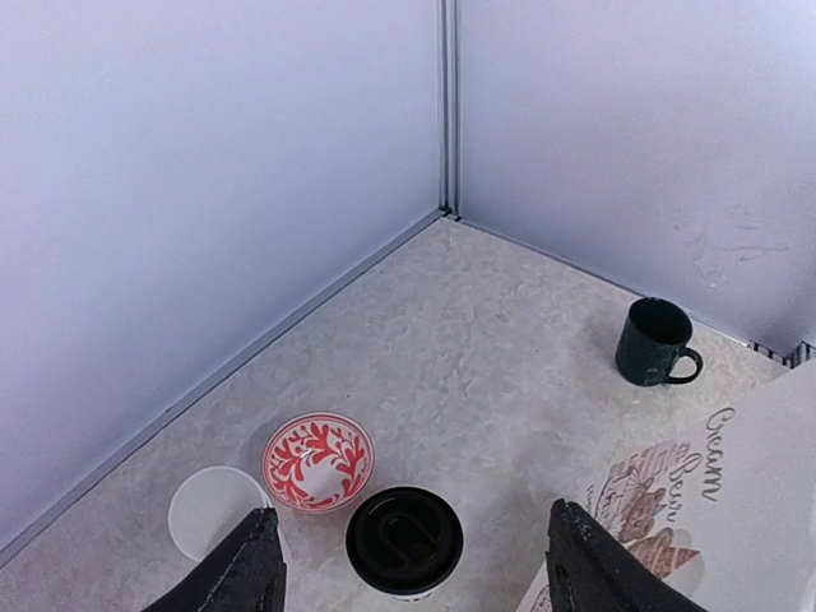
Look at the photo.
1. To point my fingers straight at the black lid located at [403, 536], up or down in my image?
down
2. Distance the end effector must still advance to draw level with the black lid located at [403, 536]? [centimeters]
13.7
